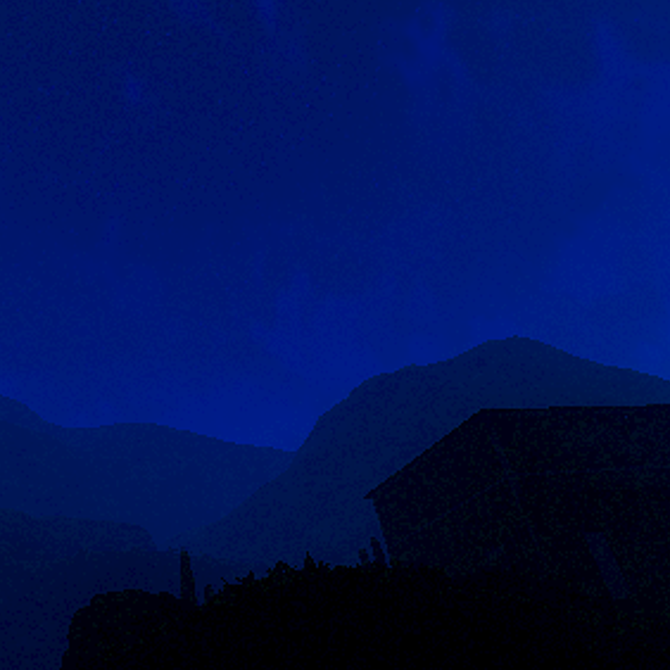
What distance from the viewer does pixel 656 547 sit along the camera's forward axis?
28.5 metres

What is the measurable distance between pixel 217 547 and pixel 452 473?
51736mm

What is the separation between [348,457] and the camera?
73431mm

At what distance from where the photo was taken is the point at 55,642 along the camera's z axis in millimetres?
46762

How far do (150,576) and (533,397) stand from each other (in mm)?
34780

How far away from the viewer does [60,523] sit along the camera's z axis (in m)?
67.0

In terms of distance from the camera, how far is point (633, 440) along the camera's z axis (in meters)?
30.6

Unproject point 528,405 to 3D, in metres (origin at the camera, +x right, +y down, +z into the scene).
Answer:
(14.68, 5.04, 69.11)

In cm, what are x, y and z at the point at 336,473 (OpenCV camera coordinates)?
(-85, 1190, 7272)

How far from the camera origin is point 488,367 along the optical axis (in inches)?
3175

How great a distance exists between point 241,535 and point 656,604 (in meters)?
56.5

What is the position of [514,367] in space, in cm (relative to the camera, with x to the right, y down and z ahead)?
(1622, 239, 8141)

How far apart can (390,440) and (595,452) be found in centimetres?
4282

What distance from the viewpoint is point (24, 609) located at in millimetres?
48854

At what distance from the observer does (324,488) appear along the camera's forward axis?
72.4 meters

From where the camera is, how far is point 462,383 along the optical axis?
7691 cm
